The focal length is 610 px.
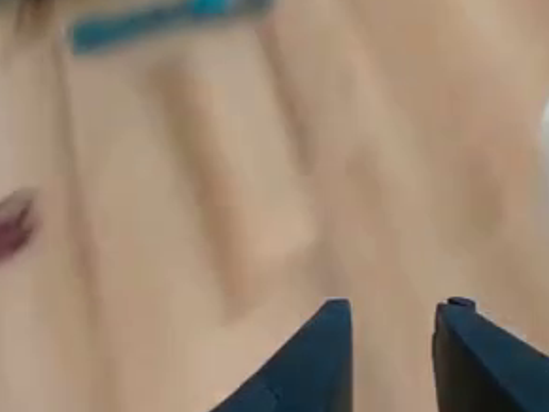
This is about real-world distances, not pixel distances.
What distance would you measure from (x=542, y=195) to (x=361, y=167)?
10.3 cm

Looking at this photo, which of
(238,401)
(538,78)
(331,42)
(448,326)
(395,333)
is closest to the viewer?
(238,401)

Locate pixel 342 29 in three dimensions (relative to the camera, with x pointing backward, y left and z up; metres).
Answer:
(-0.406, -0.046, 0.116)

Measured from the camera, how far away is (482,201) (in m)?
0.33

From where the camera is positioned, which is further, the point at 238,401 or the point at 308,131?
the point at 308,131

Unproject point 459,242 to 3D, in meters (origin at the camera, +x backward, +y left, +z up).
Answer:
(-0.324, -0.100, -0.020)

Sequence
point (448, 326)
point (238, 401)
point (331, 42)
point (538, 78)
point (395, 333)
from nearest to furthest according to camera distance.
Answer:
1. point (238, 401)
2. point (448, 326)
3. point (395, 333)
4. point (538, 78)
5. point (331, 42)

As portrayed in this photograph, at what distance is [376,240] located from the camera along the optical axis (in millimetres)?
337

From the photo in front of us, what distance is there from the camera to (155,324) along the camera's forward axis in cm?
35.0

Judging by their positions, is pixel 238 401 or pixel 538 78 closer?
pixel 238 401

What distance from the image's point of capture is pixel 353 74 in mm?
388

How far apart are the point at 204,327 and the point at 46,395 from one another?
0.309 feet

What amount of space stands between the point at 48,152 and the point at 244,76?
138mm

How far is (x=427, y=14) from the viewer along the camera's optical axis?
394 mm

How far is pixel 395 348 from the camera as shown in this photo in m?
0.31

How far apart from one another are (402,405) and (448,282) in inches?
2.66

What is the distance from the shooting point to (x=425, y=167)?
0.35 metres

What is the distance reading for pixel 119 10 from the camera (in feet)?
1.52

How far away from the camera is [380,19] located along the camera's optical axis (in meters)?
0.40

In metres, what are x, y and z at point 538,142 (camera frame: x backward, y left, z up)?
(-0.337, -0.151, 0.036)

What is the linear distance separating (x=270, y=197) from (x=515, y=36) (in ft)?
0.60

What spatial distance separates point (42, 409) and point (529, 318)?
0.26 metres

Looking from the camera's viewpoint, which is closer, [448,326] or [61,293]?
[448,326]
